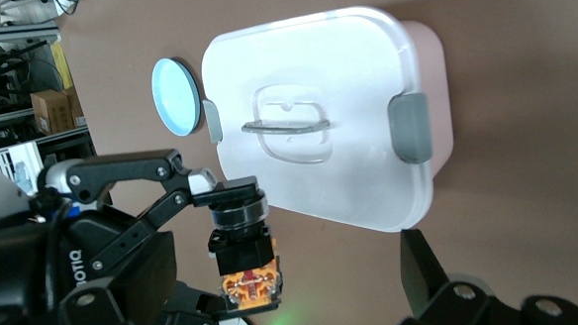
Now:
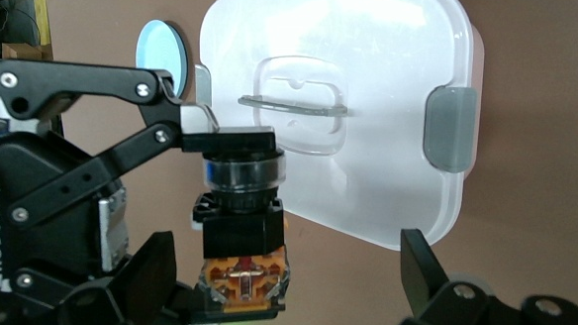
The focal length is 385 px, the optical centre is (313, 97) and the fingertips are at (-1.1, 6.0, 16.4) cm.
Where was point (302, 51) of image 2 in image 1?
[286, 79]
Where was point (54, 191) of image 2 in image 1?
[116, 247]
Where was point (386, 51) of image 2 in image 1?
[349, 72]
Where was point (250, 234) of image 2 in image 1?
[249, 255]
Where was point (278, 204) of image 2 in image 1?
[266, 230]
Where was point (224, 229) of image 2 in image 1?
[230, 255]
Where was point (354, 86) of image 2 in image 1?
[331, 103]
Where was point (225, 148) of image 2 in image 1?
[222, 199]
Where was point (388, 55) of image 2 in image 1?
[351, 76]
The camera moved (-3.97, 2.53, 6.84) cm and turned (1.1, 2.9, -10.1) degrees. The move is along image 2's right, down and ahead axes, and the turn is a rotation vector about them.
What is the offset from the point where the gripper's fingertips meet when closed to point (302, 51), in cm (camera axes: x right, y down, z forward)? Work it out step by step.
Match in image 1: (286, 79)
Lens distortion: small
Without the rotation = (286, 79) rotated by (-1.1, -2.9, 10.1) degrees = (269, 80)
Parallax in x = 269 − 302 = -33 px
Pixels from centre = 269 − 313 = -44 px
Depth = (focal length × move right − pixels from centre × move ahead) / parallax = (385 × (-3.97) − (-44) × 6.84) / (-33) = (-1528.45 − (-300.96)) / (-33) = -1227.49 / (-33) = 37.2 cm
Right of the camera = (x − centre x) × depth / focal length = (302 − 313) × 37.2 / 385 = -1.1 cm
Down from the camera = (y − centre y) × depth / focal length = (51 − 97) × 37.2 / 385 = -4.4 cm
From the fingertips = (right, down, depth) − fingertips = (-1.1, -4.4, 37.2) − (-1.1, 6.0, 16.4) = (0.0, -10.4, 20.8) cm
Is that point where the fingertips would close? no
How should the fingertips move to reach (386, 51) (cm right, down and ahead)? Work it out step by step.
Match in image 1: (349, 72)
Lens distortion: small
Without the rotation = (349, 72) rotated by (-1.1, -2.9, 10.1) degrees = (333, 84)
Parallax in x = 333 − 386 = -53 px
Pixels from centre = 333 − 313 = 20 px
Depth = (focal length × move right − pixels from centre × move ahead) / parallax = (385 × (-3.97) − 20 × 6.84) / (-53) = (-1528.45 − 136.8) / (-53) = -1665.25 / (-53) = 31.4 cm
Right of the camera = (x − centre x) × depth / focal length = (386 − 313) × 31.4 / 385 = 6.0 cm
Down from the camera = (y − centre y) × depth / focal length = (51 − 97) × 31.4 / 385 = -3.8 cm
From the fingertips = (right, down, depth) − fingertips = (6.0, -3.8, 31.4) − (-1.1, 6.0, 16.4) = (7.1, -9.8, 15.0) cm
Is that point where the fingertips would close? no
